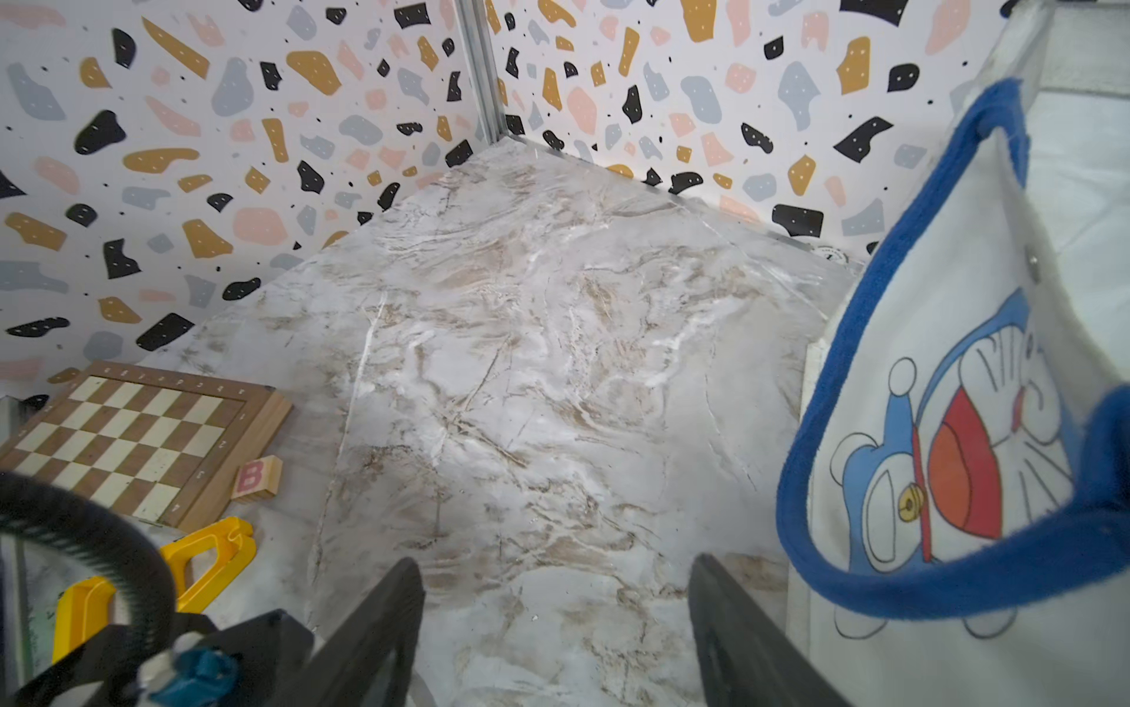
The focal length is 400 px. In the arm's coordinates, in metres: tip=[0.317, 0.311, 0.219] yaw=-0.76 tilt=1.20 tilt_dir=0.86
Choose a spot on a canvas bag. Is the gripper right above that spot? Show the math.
Canvas bag: pixel (951, 492)
Going straight down, the gripper lands at: (594, 672)
Offset right in the picture: about 0.159 m
Offset up in the picture: about 0.046 m
Picture right, in the arm's axes = (cos(yaw), sin(yaw)) = (cos(-0.76), sin(-0.76)) = (0.725, -0.689)
Picture up, in the arm's axes = (-sin(yaw), cos(yaw)) = (0.689, 0.725)
Move = offset right * picture right + offset up * picture up = 0.159 * (0.725, -0.689) + 0.046 * (0.689, 0.725) = (0.147, -0.076) m
New position = tip + move = (0.317, 0.311) + (0.147, -0.076) = (0.464, 0.235) m
Length of the move = sqrt(0.147^2 + (-0.076)^2) = 0.165 m
Lined up (within 0.02 m)? 0.165 >= 0.02, so no
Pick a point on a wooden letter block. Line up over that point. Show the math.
Wooden letter block: pixel (256, 479)
Going straight down, the gripper lands at: (594, 672)
Offset right in the picture: about -0.277 m
Offset up in the picture: about 0.119 m
Picture right, in the arm's axes = (cos(yaw), sin(yaw)) = (cos(-0.76), sin(-0.76)) = (0.725, -0.689)
Picture up, in the arm's axes = (-sin(yaw), cos(yaw)) = (0.689, 0.725)
Move = offset right * picture right + offset up * picture up = -0.277 * (0.725, -0.689) + 0.119 * (0.689, 0.725) = (-0.119, 0.277) m
New position = tip + move = (0.317, 0.311) + (-0.119, 0.277) = (0.198, 0.588) m
Length of the move = sqrt((-0.119)^2 + 0.277^2) = 0.301 m
Lined up already (within 0.02 m)? 0.301 >= 0.02, so no
